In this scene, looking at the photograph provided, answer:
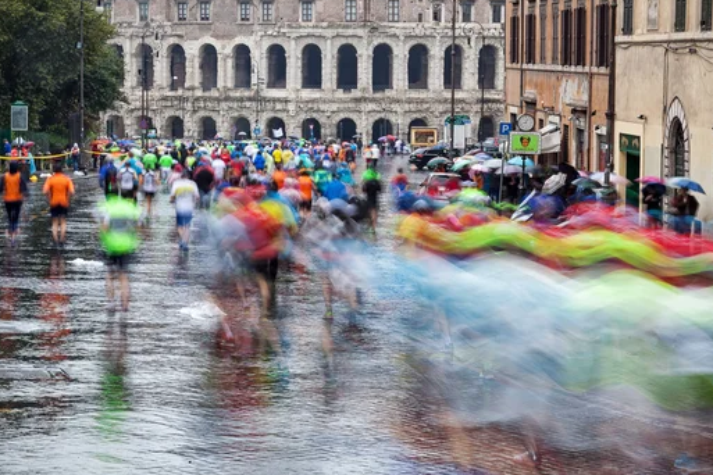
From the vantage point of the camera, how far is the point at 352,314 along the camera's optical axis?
72.7 feet

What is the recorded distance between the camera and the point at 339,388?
54.0 feet

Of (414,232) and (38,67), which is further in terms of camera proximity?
(38,67)

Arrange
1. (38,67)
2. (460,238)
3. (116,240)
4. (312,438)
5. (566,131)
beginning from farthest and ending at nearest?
(38,67) > (566,131) > (116,240) > (460,238) > (312,438)

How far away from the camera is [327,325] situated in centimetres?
2108

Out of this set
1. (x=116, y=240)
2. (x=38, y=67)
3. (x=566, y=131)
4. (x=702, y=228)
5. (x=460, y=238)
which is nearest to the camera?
(x=460, y=238)

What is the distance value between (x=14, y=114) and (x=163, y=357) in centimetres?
4620

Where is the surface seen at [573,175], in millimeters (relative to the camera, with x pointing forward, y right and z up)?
(40585, 5279, 1506)

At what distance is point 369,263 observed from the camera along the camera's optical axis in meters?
29.3

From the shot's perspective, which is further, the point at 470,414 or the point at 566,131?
the point at 566,131

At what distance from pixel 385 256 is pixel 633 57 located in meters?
11.0

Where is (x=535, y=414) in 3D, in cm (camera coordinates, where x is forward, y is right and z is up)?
(1508, 162, -160)

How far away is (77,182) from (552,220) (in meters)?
39.1

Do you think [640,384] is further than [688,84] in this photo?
No

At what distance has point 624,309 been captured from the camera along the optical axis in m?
14.4

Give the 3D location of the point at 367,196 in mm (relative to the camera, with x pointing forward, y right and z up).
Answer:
(37847, 253, 931)

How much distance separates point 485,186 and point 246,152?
14.7 m

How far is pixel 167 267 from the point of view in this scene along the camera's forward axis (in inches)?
1106

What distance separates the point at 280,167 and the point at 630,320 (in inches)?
1659

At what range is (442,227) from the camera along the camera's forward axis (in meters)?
17.8

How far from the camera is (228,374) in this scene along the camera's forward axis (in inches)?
676

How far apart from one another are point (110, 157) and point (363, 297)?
50.7ft

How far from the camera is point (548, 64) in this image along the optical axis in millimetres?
51563
